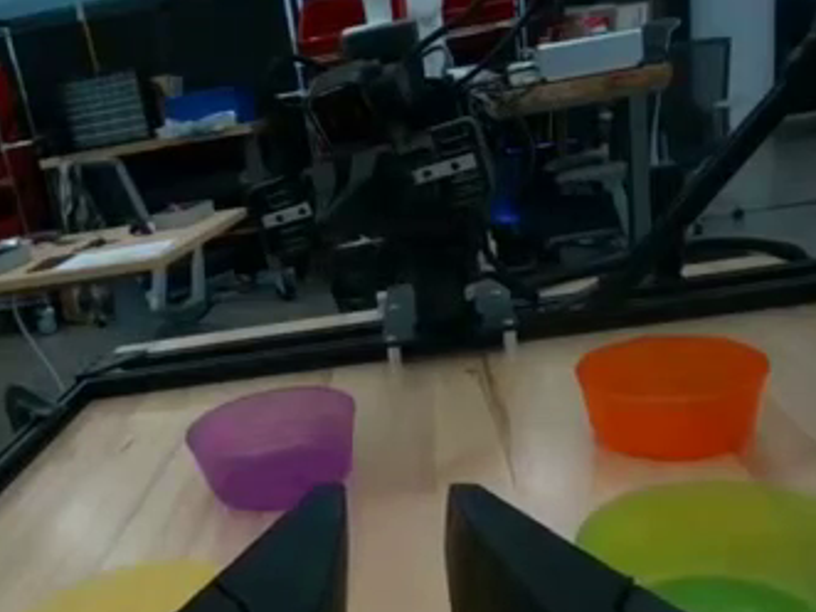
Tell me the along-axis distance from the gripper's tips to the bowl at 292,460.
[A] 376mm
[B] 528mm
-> A
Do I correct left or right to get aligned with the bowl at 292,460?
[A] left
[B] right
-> A
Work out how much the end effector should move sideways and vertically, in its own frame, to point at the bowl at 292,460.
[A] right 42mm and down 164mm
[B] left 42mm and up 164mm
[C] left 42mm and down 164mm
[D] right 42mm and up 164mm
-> C
